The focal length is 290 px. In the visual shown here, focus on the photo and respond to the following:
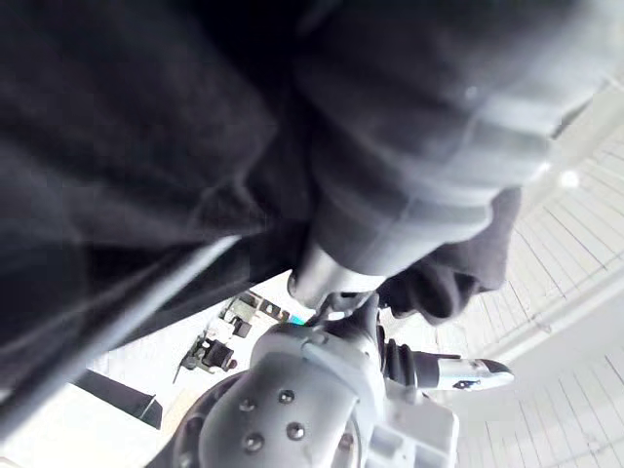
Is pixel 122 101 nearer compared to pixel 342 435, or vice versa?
pixel 122 101

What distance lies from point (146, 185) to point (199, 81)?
0.026 meters

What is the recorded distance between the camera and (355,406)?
107mm

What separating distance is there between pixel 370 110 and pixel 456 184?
0.99 inches

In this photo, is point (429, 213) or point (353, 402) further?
point (353, 402)

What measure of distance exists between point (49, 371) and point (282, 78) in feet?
0.280

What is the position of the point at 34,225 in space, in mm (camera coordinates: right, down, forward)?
(-58, -4, 60)

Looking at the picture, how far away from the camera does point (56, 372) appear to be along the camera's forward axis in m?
0.068

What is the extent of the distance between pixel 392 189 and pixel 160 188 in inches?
2.13

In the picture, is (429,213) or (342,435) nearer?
(429,213)

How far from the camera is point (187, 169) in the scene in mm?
70

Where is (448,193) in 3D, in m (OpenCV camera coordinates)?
(0.029, -0.012, 0.067)

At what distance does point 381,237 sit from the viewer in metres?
0.076

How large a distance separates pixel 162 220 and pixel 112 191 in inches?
0.45

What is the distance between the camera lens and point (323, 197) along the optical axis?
0.078 meters

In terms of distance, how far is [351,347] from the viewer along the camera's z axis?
11.6 cm

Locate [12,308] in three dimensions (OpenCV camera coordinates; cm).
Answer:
(-6.4, 1.3, 6.1)

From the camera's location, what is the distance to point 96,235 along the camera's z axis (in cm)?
6.6

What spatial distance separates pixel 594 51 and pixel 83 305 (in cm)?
11.6

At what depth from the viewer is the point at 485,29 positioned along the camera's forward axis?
0.159 feet

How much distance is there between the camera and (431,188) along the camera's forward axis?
2.60 inches
